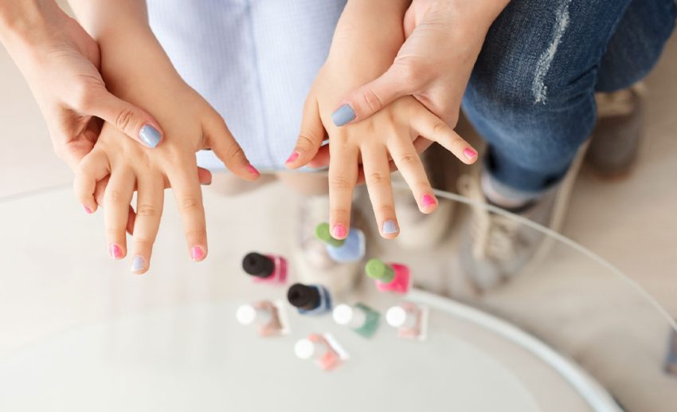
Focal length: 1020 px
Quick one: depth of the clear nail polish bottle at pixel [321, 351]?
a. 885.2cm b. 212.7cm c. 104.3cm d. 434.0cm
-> c.
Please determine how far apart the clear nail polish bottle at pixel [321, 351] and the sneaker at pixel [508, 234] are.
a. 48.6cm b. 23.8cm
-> b.
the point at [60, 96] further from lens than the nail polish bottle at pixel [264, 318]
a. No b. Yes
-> a.
